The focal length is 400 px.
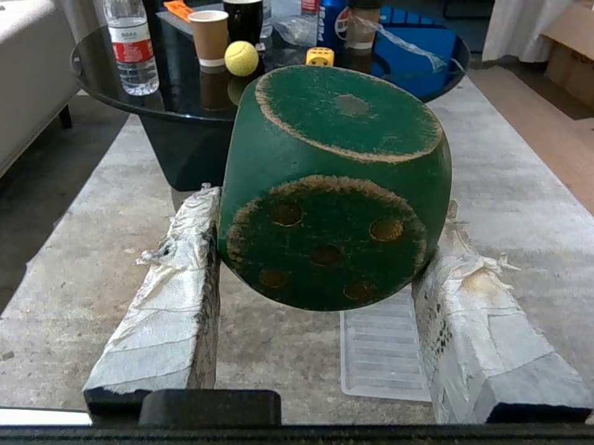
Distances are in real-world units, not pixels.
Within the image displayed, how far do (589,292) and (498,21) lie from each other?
1.458 metres

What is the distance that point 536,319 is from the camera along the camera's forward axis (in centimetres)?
89.2

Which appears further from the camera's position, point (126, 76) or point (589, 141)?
point (589, 141)

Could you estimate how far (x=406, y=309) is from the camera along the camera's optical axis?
88.3cm

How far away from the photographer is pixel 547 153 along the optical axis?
144.5 centimetres

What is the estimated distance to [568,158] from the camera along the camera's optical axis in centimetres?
141.9

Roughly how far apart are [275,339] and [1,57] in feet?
3.307

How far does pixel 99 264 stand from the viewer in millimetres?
978

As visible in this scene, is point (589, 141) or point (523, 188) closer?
point (523, 188)

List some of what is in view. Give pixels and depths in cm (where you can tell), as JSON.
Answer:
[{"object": "ball", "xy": [241, 58], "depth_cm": 75.0}, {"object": "dark green die", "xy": [333, 185]}, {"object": "yellow die", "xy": [319, 57]}]

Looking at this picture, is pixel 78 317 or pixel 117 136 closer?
pixel 78 317

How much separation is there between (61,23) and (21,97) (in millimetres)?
352

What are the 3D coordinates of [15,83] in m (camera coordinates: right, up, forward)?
(-0.776, 0.382, 1.061)

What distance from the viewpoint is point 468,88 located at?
1.850 meters

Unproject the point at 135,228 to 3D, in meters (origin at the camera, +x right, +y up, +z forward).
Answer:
(-0.446, -0.019, 1.082)

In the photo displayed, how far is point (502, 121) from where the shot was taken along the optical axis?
1.619m

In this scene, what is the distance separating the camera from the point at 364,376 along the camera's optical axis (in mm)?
771

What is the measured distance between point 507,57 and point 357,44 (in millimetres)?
1547
